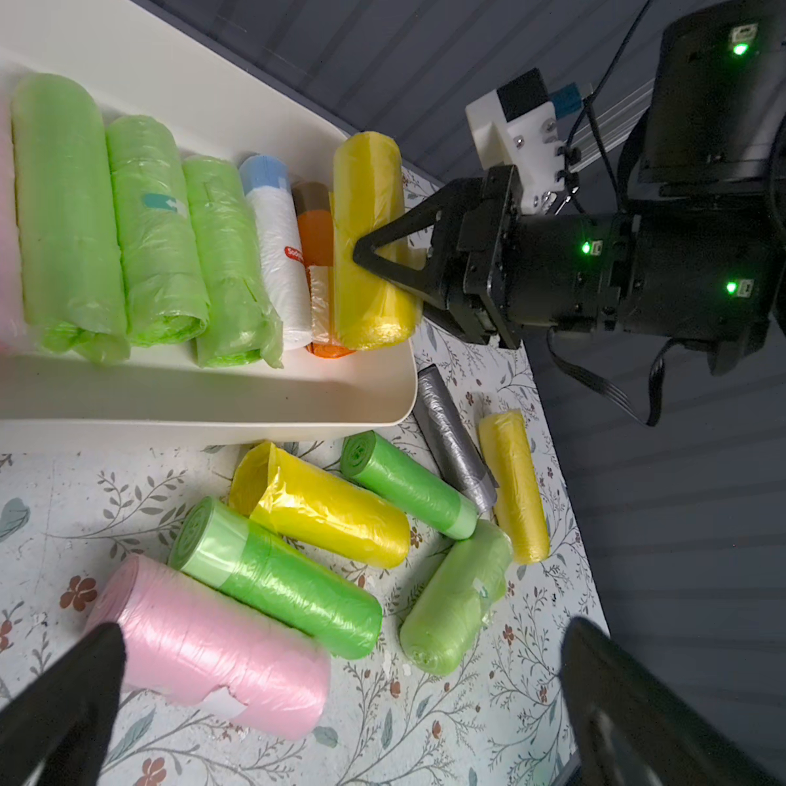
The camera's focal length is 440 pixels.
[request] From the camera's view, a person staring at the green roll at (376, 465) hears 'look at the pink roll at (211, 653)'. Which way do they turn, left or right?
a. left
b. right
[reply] a
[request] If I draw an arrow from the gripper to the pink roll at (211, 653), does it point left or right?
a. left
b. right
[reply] a
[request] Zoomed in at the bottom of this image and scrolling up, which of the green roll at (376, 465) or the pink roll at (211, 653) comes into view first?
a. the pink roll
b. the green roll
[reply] a
